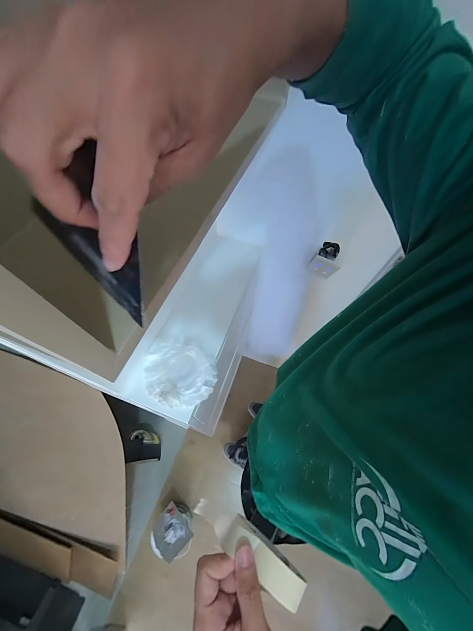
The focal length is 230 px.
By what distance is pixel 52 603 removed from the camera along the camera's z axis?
1.11 meters

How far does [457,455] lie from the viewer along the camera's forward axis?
156 mm

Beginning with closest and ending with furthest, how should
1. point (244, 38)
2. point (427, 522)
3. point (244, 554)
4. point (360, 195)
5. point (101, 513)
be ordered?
1. point (244, 38)
2. point (427, 522)
3. point (244, 554)
4. point (360, 195)
5. point (101, 513)

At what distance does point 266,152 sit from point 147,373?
1.907ft

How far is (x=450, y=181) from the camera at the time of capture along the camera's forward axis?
21.3 cm

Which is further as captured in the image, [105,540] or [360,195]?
[105,540]

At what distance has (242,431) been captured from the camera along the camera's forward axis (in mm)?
1606

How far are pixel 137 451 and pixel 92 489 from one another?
237 millimetres

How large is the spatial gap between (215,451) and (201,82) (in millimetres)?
1734

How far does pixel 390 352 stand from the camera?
23.1 centimetres

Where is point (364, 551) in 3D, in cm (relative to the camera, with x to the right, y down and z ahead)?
(10.9, 20.2, 19.5)

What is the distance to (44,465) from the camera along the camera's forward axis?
3.325 feet

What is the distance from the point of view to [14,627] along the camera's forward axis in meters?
1.03

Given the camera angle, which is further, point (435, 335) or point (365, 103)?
point (365, 103)

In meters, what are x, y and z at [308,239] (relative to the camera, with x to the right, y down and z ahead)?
(0.235, -0.248, 0.743)

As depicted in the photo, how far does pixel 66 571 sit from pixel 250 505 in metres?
1.31

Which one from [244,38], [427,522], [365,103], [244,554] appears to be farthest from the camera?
[365,103]

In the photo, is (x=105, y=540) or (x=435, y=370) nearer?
(x=435, y=370)

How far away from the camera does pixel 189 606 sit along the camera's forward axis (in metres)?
1.12

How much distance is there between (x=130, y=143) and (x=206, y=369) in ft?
1.77

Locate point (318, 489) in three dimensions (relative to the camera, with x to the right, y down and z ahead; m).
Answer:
(0.096, 0.203, 0.266)

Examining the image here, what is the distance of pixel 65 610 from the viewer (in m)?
1.11

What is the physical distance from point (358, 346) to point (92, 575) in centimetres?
170.3
